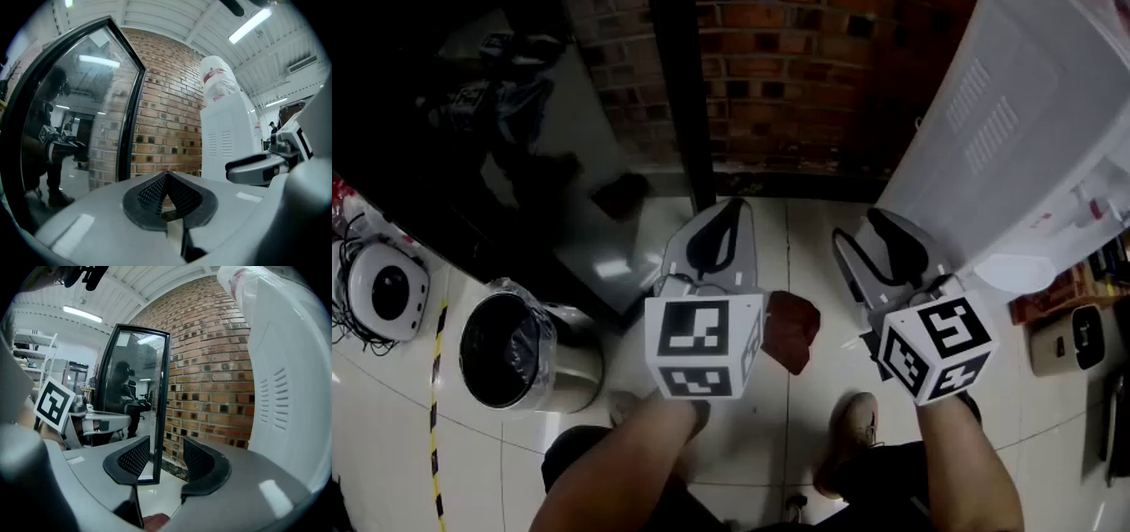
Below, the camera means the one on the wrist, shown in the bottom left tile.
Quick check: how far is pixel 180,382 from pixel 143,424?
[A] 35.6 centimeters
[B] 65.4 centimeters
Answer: [A] 35.6 centimeters
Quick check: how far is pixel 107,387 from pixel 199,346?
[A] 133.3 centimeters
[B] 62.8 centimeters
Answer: [B] 62.8 centimeters
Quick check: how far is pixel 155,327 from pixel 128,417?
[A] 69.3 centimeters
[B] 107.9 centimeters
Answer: [B] 107.9 centimeters
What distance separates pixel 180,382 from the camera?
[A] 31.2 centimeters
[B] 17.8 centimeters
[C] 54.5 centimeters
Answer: [C] 54.5 centimeters
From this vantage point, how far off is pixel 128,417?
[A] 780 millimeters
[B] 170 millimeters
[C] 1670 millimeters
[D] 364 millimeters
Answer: [B] 170 millimeters
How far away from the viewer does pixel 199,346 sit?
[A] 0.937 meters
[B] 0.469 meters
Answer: [B] 0.469 meters
